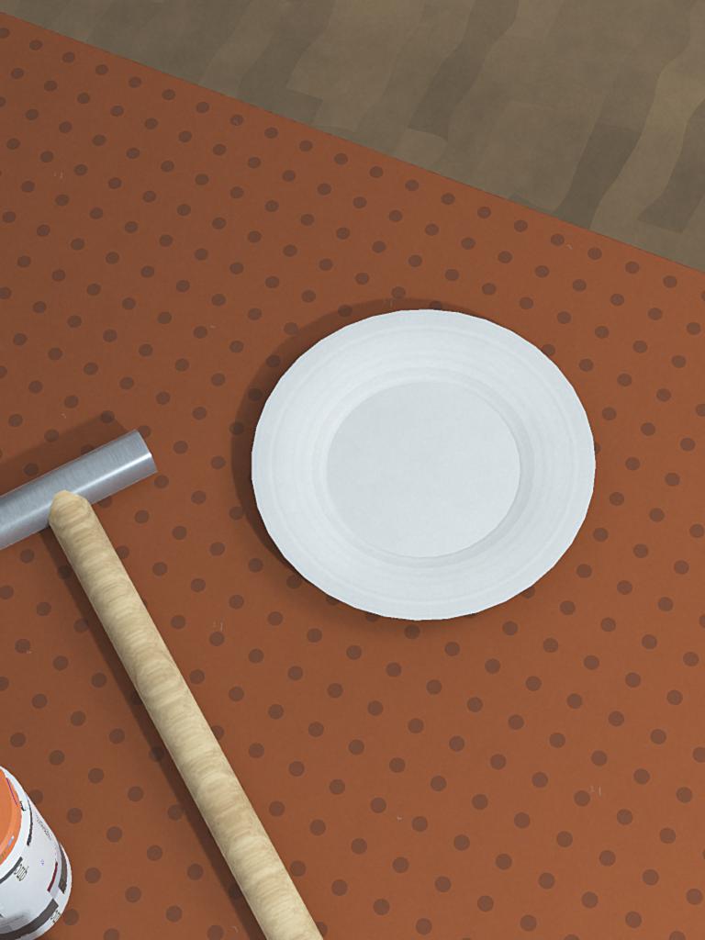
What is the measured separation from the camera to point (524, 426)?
1.123m

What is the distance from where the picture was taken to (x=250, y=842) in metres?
1.008

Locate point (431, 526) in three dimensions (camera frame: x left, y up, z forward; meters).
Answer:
(-0.044, -0.032, 1.102)

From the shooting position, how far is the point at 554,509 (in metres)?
1.095

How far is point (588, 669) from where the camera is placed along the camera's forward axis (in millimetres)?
1067

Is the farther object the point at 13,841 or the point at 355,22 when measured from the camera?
the point at 355,22

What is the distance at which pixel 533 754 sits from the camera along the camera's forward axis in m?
1.048

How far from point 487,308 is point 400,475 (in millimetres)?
122

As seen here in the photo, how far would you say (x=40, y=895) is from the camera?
96.9 cm

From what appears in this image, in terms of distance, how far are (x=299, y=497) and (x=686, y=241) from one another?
1.102 m

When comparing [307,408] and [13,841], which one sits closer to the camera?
[13,841]

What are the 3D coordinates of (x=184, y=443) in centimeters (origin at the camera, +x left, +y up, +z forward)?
(9.7, 1.5, 113.5)

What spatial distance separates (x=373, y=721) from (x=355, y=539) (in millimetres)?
105

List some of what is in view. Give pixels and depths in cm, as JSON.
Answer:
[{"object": "plate", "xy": [423, 464], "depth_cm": 111.9}]

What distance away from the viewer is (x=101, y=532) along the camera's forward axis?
1.091m

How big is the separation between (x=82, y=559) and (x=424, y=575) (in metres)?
0.188

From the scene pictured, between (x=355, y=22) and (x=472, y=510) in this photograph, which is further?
(x=355, y=22)

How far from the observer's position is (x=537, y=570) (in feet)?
3.532
